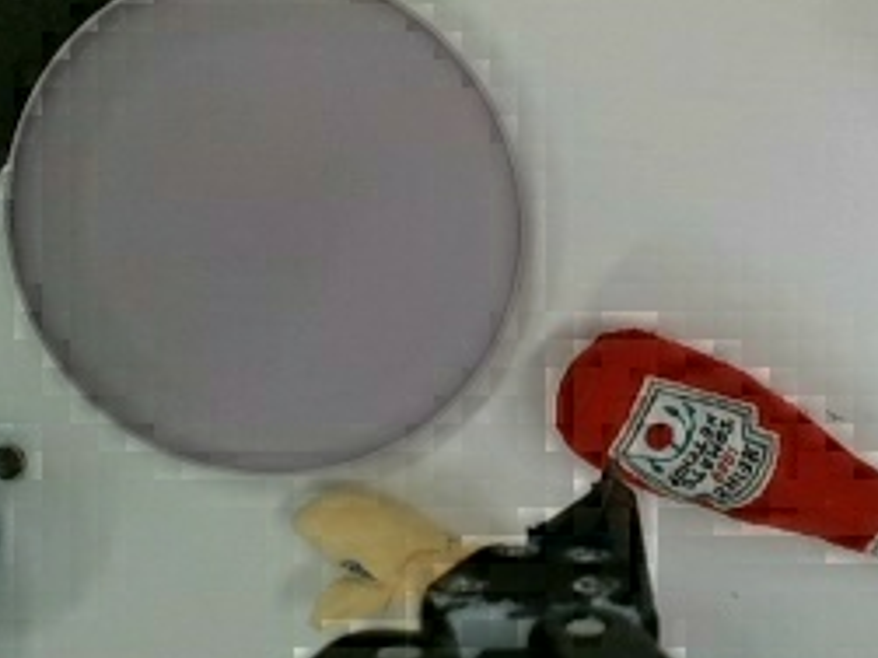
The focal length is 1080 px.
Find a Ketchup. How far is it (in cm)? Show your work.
Location: (729, 453)
Opposite edges: (722, 514), (771, 390)
Size in pixels = sqrt((771 - 722)**2 + (514 - 390)**2) = 133 px
Physical size ~ 6.2 cm
Distance from the camera = focal length * physical size / size in pixels = 1080 * 6.2 / 133 = 50.3 cm
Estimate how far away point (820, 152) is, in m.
0.551
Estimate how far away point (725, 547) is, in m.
0.544
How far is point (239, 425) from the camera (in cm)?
53.2
